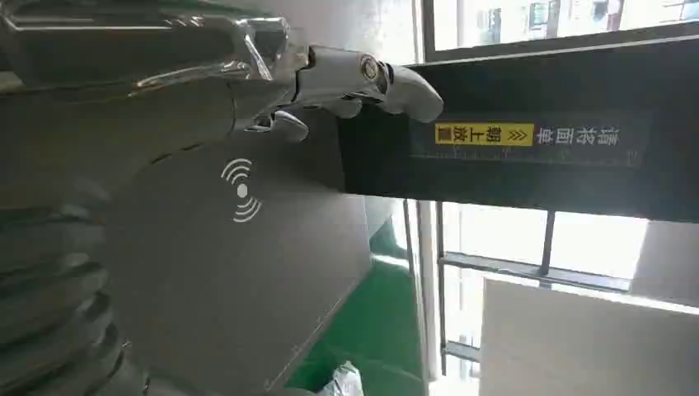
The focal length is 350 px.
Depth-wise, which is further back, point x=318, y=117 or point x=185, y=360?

point x=318, y=117

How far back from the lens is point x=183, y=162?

~10.3 inches

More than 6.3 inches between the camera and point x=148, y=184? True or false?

true

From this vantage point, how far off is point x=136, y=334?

~9.5 inches

